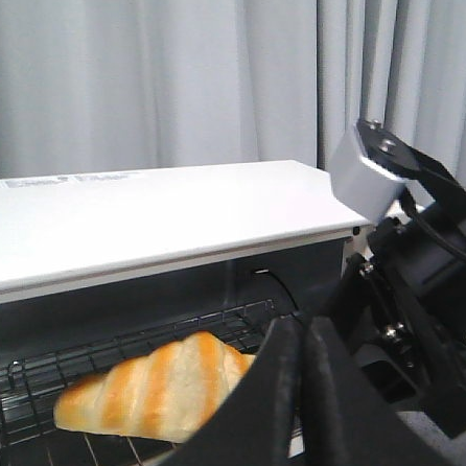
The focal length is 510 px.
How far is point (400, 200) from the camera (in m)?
0.237
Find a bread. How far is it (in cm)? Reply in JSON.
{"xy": [162, 394], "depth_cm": 32.9}
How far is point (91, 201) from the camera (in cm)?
39.2
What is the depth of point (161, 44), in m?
0.621
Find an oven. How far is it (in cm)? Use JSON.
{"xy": [97, 269], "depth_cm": 28.4}
